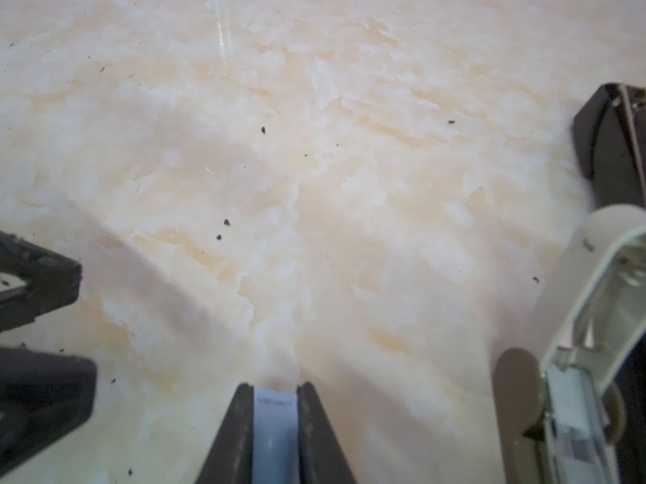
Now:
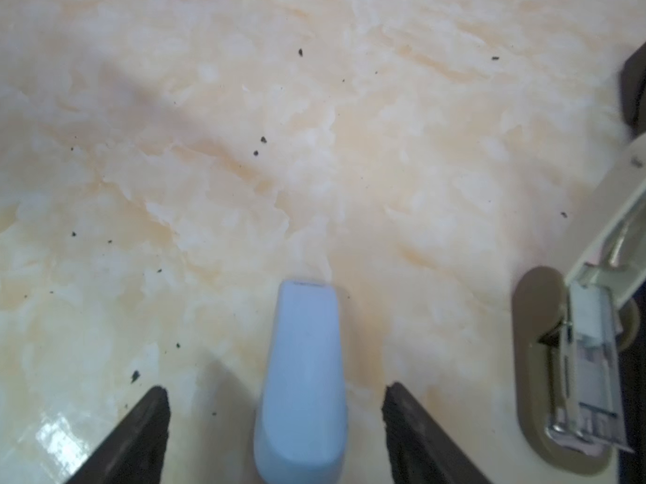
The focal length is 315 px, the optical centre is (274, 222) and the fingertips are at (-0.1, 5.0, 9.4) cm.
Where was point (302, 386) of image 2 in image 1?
out of view
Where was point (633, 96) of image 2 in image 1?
[586, 151]
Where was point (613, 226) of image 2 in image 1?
[578, 309]
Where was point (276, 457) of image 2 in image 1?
out of view
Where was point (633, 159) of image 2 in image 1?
[584, 242]
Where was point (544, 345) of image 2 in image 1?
[530, 440]
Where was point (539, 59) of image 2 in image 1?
[493, 119]
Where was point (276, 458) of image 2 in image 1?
out of view
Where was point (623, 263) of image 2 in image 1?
[598, 343]
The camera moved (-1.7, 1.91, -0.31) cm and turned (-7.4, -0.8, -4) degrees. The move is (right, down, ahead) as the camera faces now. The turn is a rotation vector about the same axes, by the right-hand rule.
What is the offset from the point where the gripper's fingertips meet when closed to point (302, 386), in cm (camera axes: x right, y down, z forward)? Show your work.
In image 1: out of view, so can't triangulate
Depth ≈ 9.1 cm
Right of the camera ≈ 0.8 cm
Down from the camera ≈ 4.4 cm
From the fingertips = (right, down, depth) − fingertips = (0.8, 4.4, 9.1) − (-0.1, 5.0, 9.4) = (0.9, -0.6, -0.3) cm
Would closing now pinch that exact spot? yes
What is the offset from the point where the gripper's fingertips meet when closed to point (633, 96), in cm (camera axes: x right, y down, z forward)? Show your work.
In image 1: (586, 151)
Lens distortion: small, but non-square pixels can throw off triangulation
Depth ≈ 19.0 cm
Right of the camera ≈ 21.7 cm
Down from the camera ≈ -7.2 cm
From the fingertips = (right, down, depth) − fingertips = (21.7, -7.2, 19.0) − (-0.1, 5.0, 9.4) = (21.8, -12.2, 9.6) cm
Would closing now pinch that exact spot? no
